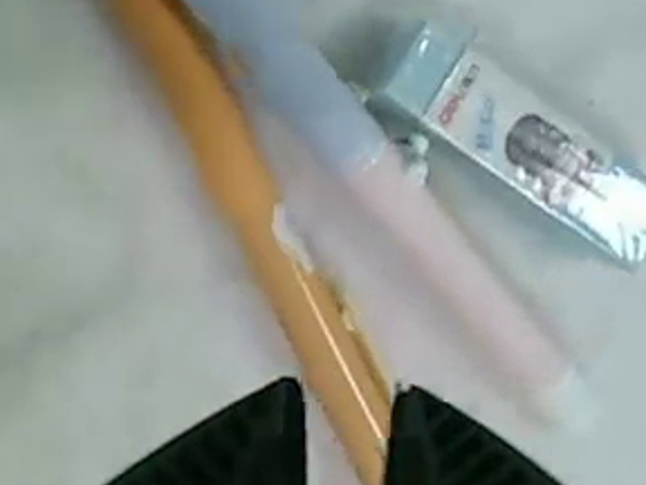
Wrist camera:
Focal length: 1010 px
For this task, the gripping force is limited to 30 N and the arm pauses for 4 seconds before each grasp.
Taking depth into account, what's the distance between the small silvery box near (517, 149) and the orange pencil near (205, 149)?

About 5.8 cm.

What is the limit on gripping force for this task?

30 N

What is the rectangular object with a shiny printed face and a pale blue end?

A small box

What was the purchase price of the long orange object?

The photo does not show what the orange object cost, so its price cannot be determined.

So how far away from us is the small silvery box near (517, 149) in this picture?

About 18.9 cm.

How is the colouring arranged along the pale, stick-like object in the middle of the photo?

It is light blue along one part and pale pink along the other.

